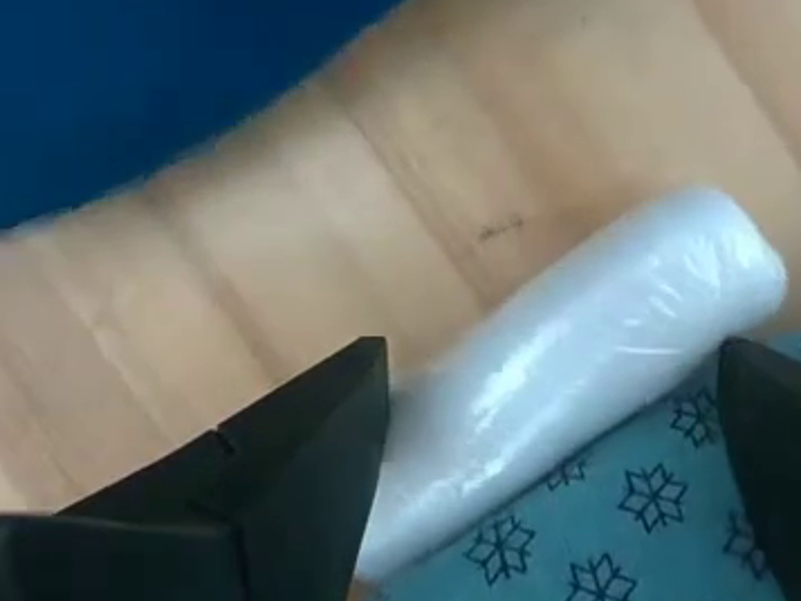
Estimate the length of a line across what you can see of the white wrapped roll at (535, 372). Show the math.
Actual span ≈ 2.3 cm
Edges: (494, 314), (587, 443)
Apparent span = √((587 − 494)² + (443 − 314)²) = 159 px
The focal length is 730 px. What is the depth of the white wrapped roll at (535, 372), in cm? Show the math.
Depth = focal length × actual span ÷ apparent span = 730 × 2.3 ÷ 159 = 10.6 cm
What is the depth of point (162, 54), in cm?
8.9
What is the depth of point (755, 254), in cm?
10.4
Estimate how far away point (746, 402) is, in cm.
9.6
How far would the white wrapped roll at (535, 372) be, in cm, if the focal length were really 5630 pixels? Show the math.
Depth = focal length × actual span ÷ apparent span = 5630 × 2.3 ÷ 159 = 81.4 cm
